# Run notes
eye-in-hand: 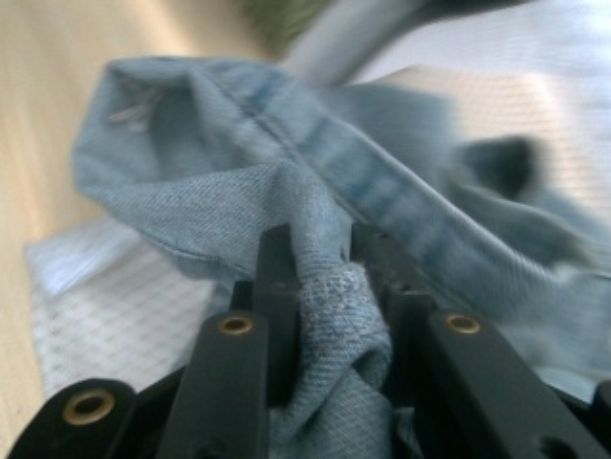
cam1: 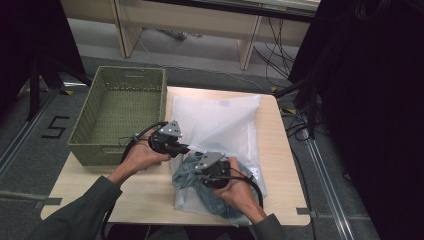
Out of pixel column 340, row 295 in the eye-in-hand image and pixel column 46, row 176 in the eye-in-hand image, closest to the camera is pixel column 340, row 295 in the eye-in-hand image.
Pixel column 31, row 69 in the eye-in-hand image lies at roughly 19.8 cm from the camera.
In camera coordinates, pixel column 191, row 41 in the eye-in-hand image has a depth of 22.7 cm.
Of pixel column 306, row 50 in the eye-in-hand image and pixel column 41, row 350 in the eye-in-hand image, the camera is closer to pixel column 41, row 350 in the eye-in-hand image.
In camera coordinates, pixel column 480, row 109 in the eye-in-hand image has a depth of 25.9 cm.
